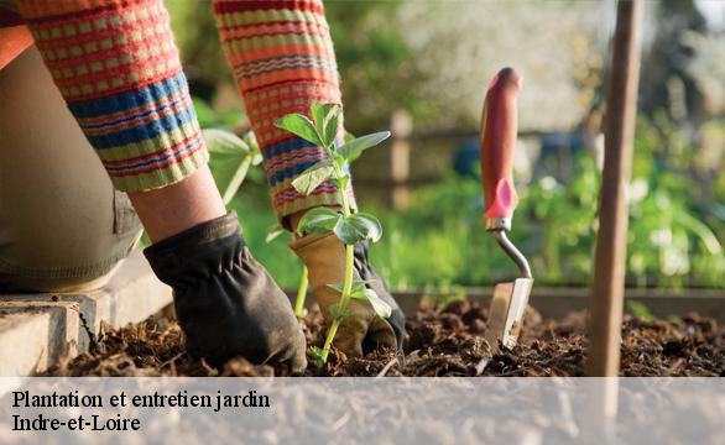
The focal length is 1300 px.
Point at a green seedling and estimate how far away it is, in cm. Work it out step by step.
Pixel: (330, 218)
Edge pixels: (323, 104), (326, 361)
Span in pixels = sqrt((326 - 323)**2 + (361 - 104)**2) = 257 px
Actual span ~ 21.6 cm
Depth = focal length * actual span / span in pixels = 1300 * 21.6 / 257 = 109.3 cm
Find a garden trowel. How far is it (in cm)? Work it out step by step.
Pixel: (502, 204)
Edge pixels: (500, 71), (507, 345)
Span in pixels = sqrt((507 - 500)**2 + (345 - 71)**2) = 274 px
Actual span ~ 25.4 cm
Depth = focal length * actual span / span in pixels = 1300 * 25.4 / 274 = 120.5 cm
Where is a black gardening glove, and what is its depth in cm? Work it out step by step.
Pixel: (227, 297)
Edge pixels: (173, 236), (293, 370)
Span in pixels = sqrt((293 - 173)**2 + (370 - 236)**2) = 180 px
Actual span ~ 14.4 cm
Depth = focal length * actual span / span in pixels = 1300 * 14.4 / 180 = 104.0 cm
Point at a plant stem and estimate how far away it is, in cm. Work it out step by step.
Pixel: (348, 273)
Edge pixels: (326, 362), (340, 172)
Span in pixels = sqrt((340 - 326)**2 + (362 - 172)**2) = 191 px
Actual span ~ 16.1 cm
Depth = focal length * actual span / span in pixels = 1300 * 16.1 / 191 = 109.6 cm
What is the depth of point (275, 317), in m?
1.057
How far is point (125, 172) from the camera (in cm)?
102.9
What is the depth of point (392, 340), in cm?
117.8
